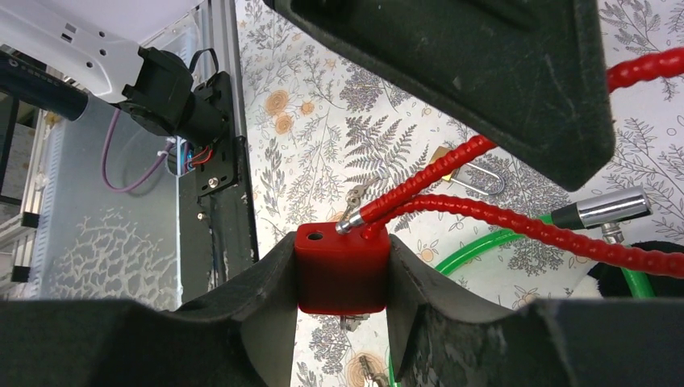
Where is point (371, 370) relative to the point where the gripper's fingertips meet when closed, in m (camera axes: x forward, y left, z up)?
(0.179, -0.026, -0.146)

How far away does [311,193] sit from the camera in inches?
16.39

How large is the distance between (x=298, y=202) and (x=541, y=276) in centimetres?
26.4

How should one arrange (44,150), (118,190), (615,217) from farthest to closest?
(44,150), (118,190), (615,217)

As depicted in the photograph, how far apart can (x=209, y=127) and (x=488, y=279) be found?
39.6cm

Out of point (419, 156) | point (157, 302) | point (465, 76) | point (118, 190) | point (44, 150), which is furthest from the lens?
point (44, 150)

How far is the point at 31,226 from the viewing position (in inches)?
26.19

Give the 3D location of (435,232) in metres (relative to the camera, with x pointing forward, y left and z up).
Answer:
(0.339, -0.087, -0.034)

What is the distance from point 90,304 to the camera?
0.034 m

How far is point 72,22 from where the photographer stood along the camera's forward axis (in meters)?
0.332

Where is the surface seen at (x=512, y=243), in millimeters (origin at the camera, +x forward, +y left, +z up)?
(307, -148, -41)

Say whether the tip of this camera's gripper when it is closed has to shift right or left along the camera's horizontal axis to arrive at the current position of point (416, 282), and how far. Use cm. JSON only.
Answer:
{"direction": "right", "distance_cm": 1.9}

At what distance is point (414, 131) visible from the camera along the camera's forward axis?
0.380 meters

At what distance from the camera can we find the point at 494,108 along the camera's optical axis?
3.15 inches

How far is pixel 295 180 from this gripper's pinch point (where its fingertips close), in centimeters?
29.2

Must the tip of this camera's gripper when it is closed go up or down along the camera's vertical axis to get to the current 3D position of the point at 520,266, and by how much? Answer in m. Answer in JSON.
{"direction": "down", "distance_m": 0.041}

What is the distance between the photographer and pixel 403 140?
0.383 meters

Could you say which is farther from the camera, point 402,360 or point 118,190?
point 118,190

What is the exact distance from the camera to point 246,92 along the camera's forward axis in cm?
52.0

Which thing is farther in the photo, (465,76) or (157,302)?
(157,302)

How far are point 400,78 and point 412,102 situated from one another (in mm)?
325

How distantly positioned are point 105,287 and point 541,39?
0.636m

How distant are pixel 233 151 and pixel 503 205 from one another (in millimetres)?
350

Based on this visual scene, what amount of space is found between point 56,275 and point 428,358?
74.9 cm

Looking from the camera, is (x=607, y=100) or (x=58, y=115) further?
(x=58, y=115)

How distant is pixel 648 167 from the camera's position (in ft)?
0.919

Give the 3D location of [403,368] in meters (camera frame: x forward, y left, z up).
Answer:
(0.092, -0.016, -0.045)
